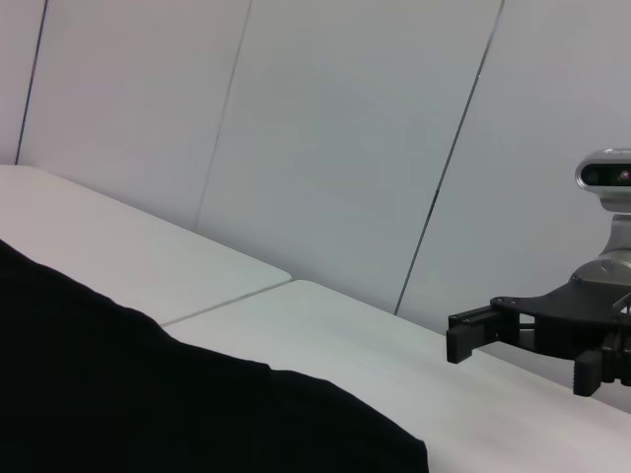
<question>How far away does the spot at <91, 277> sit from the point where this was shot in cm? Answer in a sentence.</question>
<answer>I'd say 69.9 centimeters.</answer>
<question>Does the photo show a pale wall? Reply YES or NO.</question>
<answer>YES.</answer>
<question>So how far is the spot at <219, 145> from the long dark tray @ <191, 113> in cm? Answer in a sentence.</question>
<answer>I can't find the long dark tray in this picture.</answer>
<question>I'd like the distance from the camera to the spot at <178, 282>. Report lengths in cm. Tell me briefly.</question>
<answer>Somewhere near 76.5 centimeters.</answer>
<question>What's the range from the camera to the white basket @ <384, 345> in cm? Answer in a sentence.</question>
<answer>There isn't a white basket in this view.</answer>
